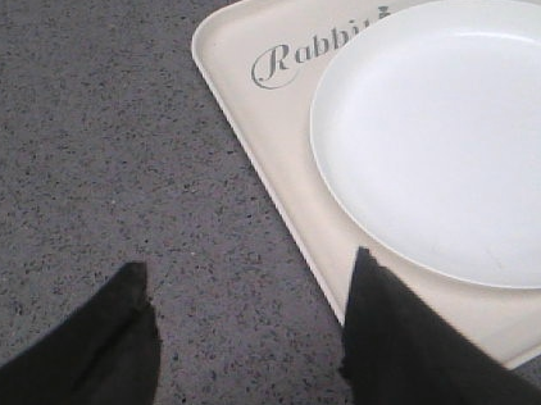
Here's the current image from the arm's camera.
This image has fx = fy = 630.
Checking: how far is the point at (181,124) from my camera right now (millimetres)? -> 367 millimetres
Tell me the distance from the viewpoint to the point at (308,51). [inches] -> 15.2 inches
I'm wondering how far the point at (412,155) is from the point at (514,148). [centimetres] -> 5.3 centimetres
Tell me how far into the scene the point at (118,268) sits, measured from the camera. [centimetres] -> 32.3 centimetres
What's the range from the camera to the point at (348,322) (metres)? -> 0.128 metres
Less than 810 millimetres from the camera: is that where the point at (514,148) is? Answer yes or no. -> yes
